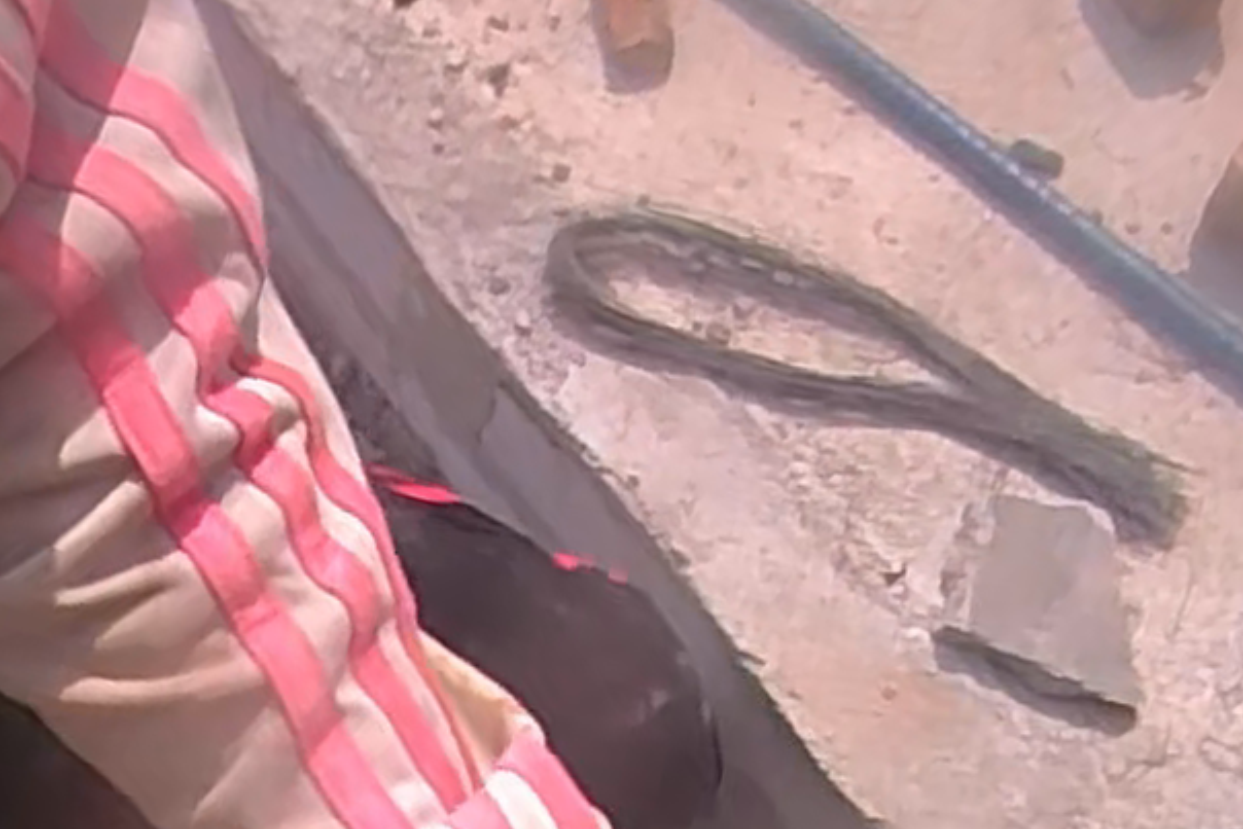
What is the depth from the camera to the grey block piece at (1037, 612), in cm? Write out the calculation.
Edge pixels: (1043, 500), (1043, 703)
Physical span parallel to the image plane ≈ 12.1 cm
Span in the image = 703 - 500 = 203 px
Focal length ≈ 1550 px
Distance from the camera = focal length × physical span / span in the image = 1550 × 12.1 / 203 = 92.4 cm
